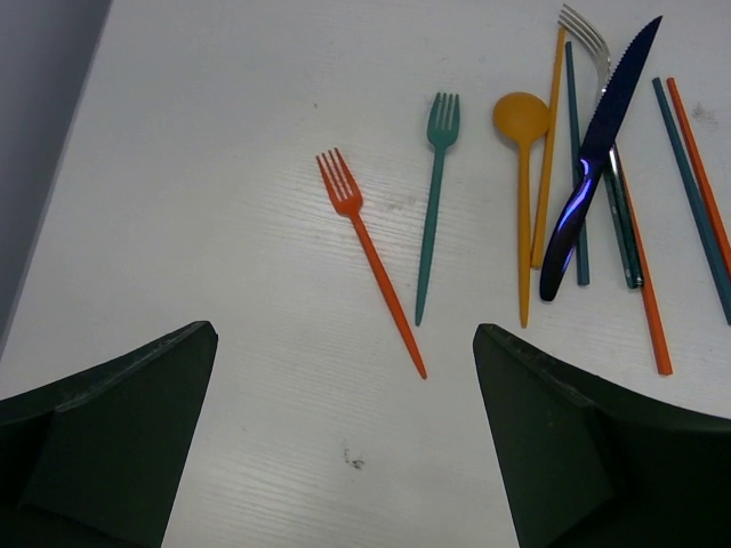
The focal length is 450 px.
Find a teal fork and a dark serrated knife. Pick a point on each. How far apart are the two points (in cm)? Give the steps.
Teal fork: pixel (442, 130), depth ≈ 32.1 cm
Dark serrated knife: pixel (610, 111), depth ≈ 31.0 cm
Offset in the image plane ≈ 11.7 cm
Depth offset = 32.1 − 31.0 = 1.1 cm
Straight-line distance = √(offset in the image plane² + depth offset²) = √(11.7² + 1.1²) = 11.8 cm
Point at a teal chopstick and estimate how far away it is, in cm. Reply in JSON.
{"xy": [709, 242], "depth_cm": 30.6}
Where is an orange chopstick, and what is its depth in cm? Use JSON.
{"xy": [706, 193], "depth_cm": 31.1}
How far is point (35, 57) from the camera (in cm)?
36.0
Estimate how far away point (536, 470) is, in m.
0.097
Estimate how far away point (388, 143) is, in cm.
33.6
